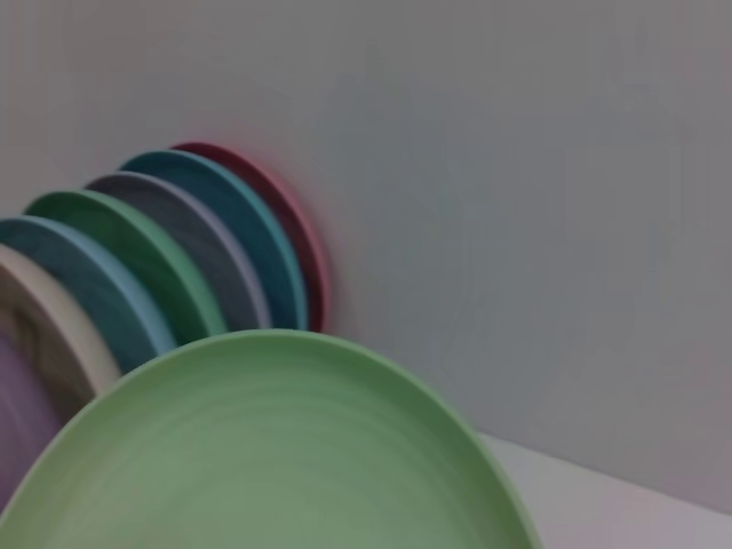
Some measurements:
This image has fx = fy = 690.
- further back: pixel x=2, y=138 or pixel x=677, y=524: Pixel x=2, y=138
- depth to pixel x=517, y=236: 40.9 centimeters
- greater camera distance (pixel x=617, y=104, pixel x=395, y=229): Pixel x=395, y=229
